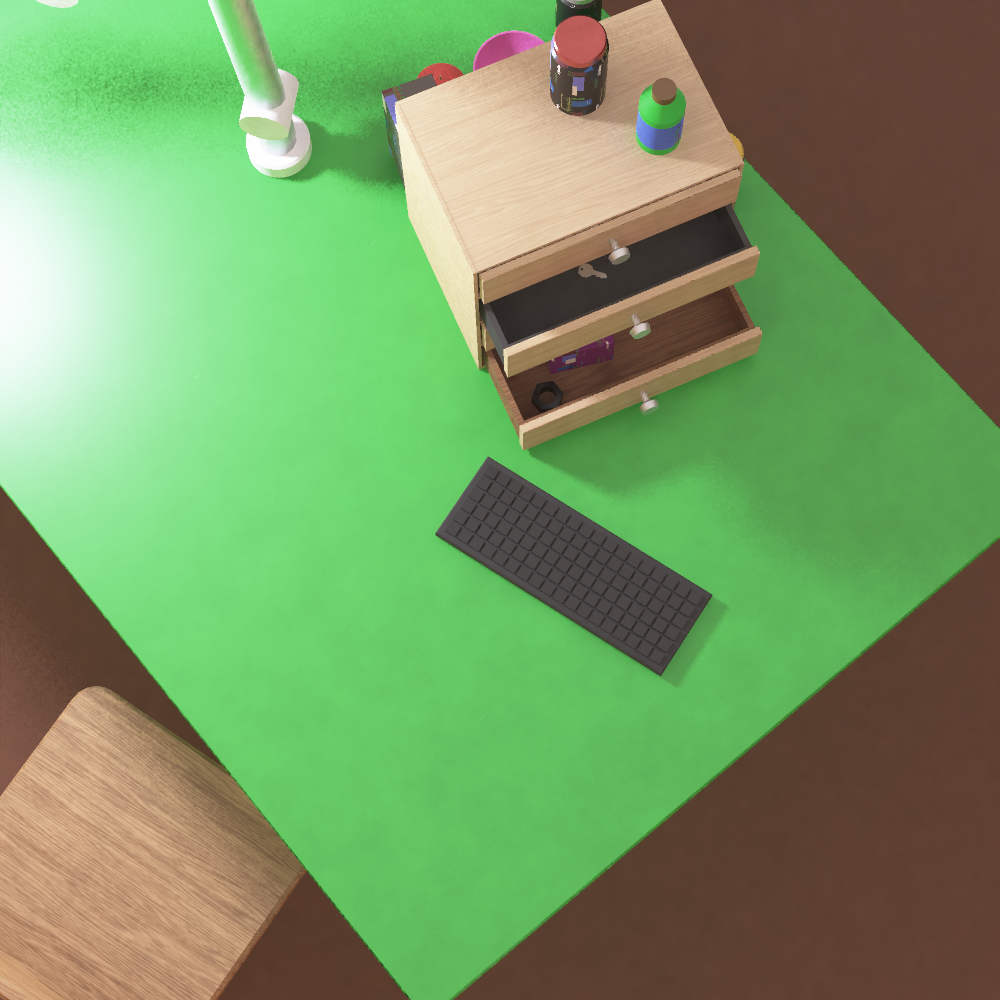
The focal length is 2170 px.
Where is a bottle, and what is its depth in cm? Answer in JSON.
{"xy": [660, 117], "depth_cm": 262.2}
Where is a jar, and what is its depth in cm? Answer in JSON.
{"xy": [578, 65], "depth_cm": 259.9}
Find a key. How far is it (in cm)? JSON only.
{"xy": [590, 272], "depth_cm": 284.2}
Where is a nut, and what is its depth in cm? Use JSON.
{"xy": [546, 388], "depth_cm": 296.7}
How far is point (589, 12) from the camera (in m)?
3.056
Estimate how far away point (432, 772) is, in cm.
284.0
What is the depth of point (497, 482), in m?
2.935
